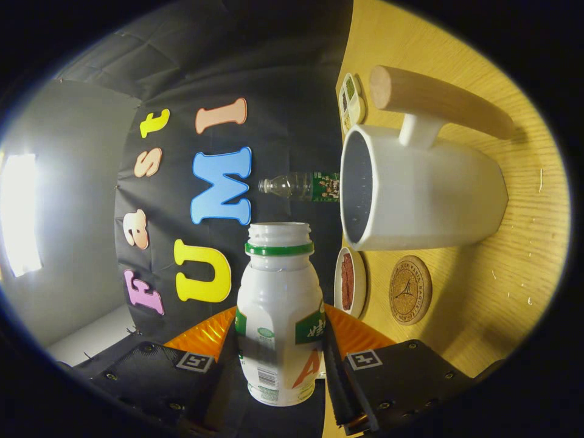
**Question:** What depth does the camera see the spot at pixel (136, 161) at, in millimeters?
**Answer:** 916 mm

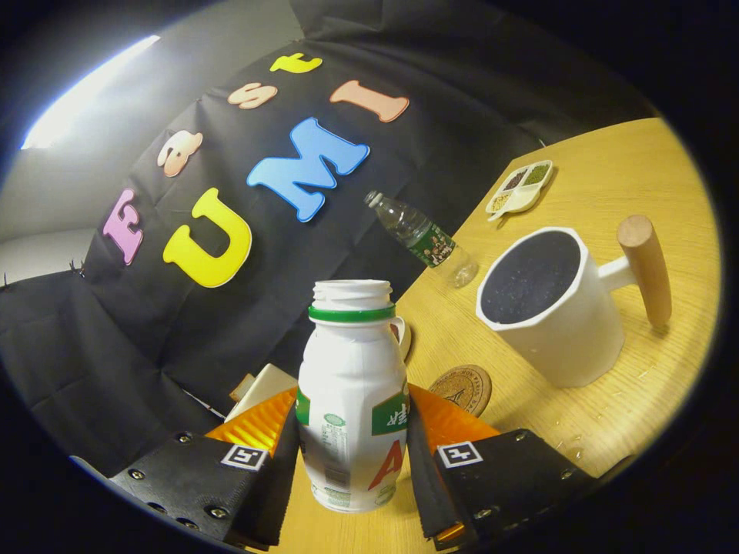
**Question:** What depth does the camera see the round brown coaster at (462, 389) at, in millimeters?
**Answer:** 193 mm

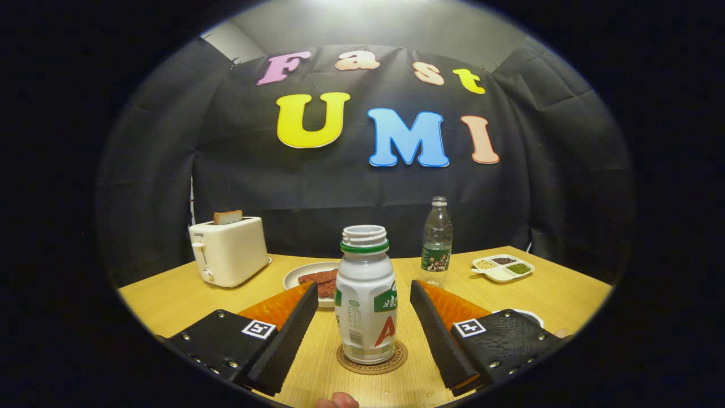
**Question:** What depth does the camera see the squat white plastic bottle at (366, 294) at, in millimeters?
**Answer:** 109 mm

